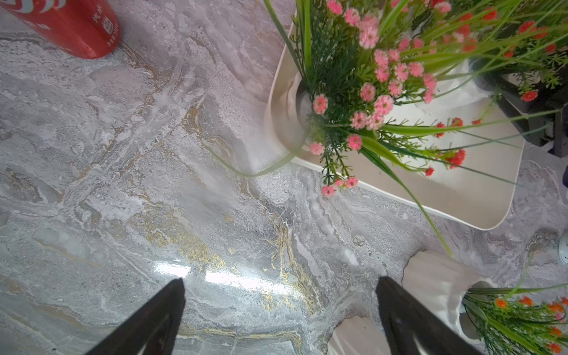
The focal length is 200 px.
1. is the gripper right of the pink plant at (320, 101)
no
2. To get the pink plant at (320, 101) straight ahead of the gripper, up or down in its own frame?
up
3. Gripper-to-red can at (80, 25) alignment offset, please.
6.7 inches to the left / 4.6 inches up
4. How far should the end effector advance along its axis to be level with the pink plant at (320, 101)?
approx. 2.7 inches
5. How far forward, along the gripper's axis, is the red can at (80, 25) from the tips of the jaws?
approx. 5.6 inches
